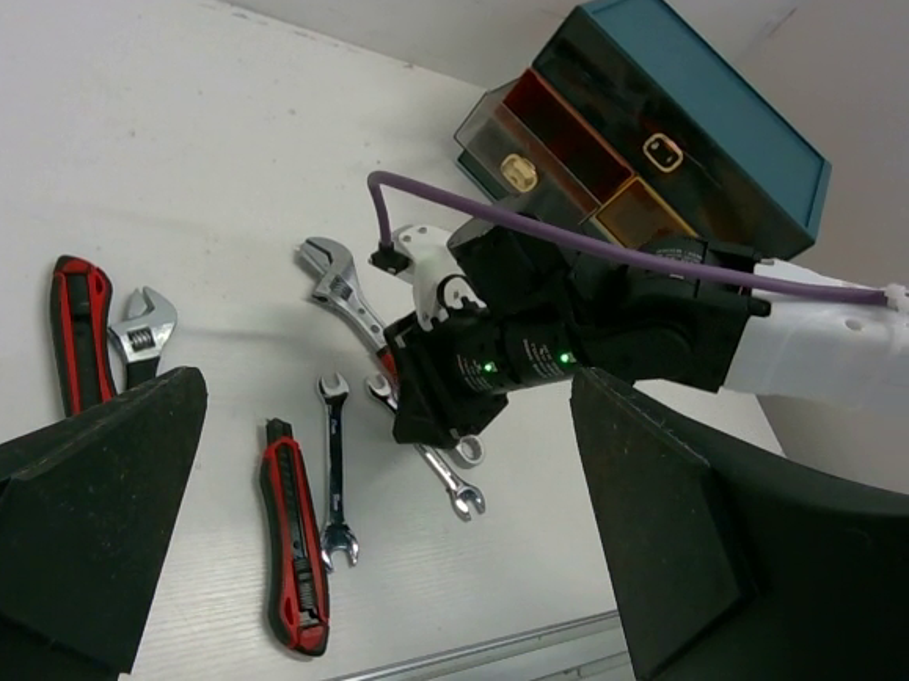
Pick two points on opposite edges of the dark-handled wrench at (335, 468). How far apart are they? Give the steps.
Physical span ≈ 13.3 cm
Edge pixels: (330, 380), (340, 549)
Span in pixels = √((340 − 330)² + (549 − 380)²) = 169 px
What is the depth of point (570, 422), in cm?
62.0
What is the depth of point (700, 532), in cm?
8.4
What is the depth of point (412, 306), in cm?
59.7
